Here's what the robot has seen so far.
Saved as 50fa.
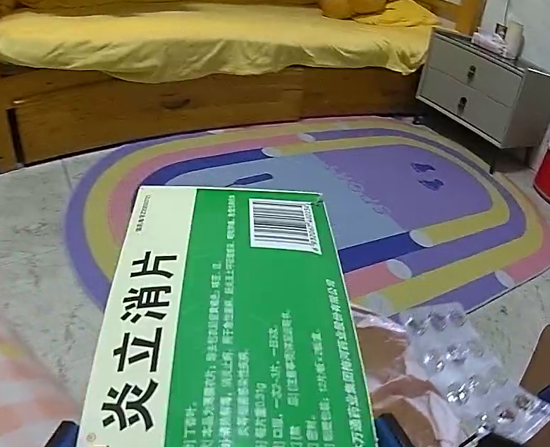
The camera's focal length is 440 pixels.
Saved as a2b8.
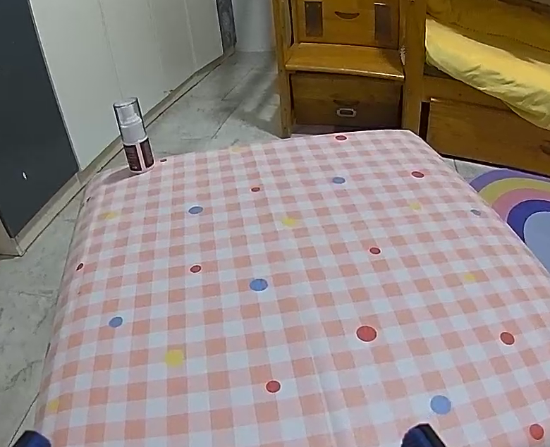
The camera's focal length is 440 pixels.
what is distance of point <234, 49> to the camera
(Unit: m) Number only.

2.759

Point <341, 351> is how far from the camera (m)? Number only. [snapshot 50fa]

0.118

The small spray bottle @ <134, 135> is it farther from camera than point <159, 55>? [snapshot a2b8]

no

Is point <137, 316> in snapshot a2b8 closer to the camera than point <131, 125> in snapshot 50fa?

yes

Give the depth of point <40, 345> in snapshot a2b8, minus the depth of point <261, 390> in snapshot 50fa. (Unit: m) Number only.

0.744

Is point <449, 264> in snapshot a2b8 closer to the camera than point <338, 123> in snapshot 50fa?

yes

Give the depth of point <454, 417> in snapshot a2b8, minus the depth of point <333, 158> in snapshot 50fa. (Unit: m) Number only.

-1.090

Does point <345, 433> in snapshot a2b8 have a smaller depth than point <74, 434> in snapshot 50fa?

no

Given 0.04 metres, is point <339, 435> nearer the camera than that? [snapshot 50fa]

no

